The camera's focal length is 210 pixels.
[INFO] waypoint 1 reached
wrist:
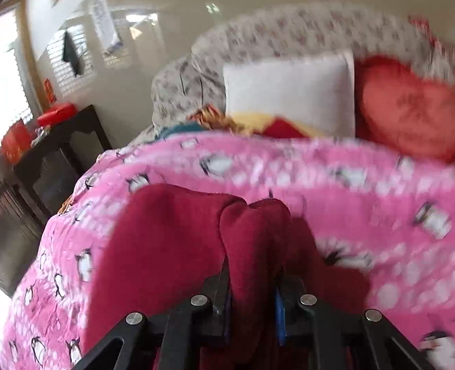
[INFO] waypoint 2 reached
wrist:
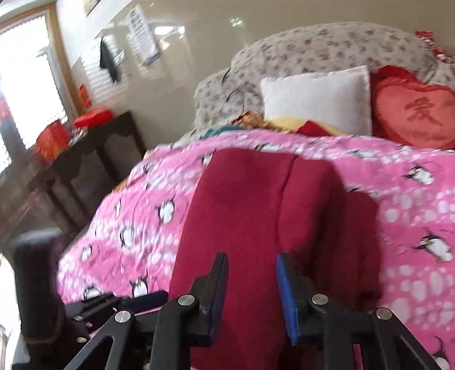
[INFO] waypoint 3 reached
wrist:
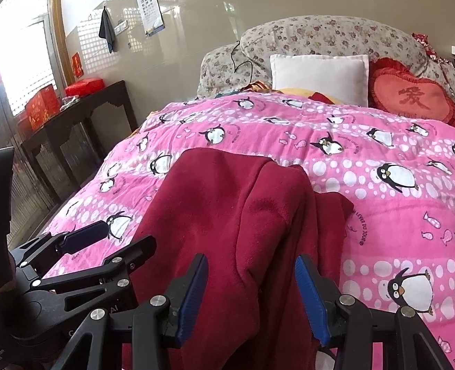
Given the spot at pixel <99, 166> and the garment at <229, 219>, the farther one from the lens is the spot at pixel <99, 166>.
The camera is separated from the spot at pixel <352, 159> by 24.6cm.
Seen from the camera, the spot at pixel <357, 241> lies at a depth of 18.1cm.
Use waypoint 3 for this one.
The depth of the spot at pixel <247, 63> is 87.9cm.
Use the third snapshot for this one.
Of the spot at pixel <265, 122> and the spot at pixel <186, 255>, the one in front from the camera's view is the spot at pixel <186, 255>.
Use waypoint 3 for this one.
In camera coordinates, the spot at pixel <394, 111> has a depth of 57.0cm.
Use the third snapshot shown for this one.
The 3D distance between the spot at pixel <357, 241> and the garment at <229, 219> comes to 13.0cm.
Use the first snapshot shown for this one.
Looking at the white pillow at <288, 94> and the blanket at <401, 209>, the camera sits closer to the blanket.
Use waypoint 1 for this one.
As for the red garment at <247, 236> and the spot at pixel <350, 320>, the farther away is the red garment at <247, 236>.
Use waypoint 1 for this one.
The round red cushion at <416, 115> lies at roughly 36.3cm from the camera.
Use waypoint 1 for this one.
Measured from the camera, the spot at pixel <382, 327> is 4.6cm away.
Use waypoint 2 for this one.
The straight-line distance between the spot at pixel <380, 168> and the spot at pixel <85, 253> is 58.1cm.
